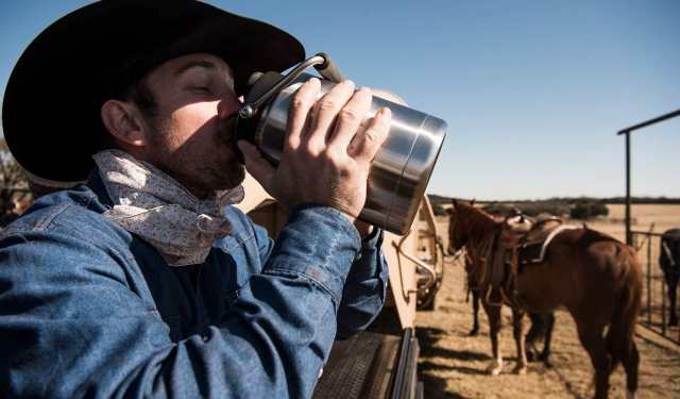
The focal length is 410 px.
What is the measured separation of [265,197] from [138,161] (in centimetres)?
178

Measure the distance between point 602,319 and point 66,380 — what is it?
16.4ft

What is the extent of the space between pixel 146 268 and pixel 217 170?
12.3 inches

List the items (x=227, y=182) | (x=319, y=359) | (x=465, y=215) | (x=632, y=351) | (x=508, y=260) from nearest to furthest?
(x=319, y=359) → (x=227, y=182) → (x=632, y=351) → (x=508, y=260) → (x=465, y=215)

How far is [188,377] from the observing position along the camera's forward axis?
0.67m

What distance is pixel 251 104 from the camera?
1036 millimetres

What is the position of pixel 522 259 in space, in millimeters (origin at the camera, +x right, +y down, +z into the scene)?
(2277, 744, 5156)

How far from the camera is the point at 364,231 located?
4.35 ft

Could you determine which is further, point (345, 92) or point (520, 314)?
point (520, 314)

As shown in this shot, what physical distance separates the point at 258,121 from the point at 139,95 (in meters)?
0.37

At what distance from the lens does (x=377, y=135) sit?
35.6 inches

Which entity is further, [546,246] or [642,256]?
[642,256]

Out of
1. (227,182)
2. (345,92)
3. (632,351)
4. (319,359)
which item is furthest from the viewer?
(632,351)

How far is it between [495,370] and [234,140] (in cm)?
568

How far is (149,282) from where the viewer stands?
39.6 inches

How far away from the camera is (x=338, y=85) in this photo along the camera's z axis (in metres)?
0.94

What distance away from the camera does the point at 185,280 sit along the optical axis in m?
1.13

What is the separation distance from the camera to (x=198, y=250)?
3.78 ft

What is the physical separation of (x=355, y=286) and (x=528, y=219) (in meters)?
5.51

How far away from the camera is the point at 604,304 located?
4.34m

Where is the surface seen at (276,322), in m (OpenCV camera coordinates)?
(-0.11, 0.21, 0.71)

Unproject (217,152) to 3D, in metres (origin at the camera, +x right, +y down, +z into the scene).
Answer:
(-0.34, -0.13, 1.13)
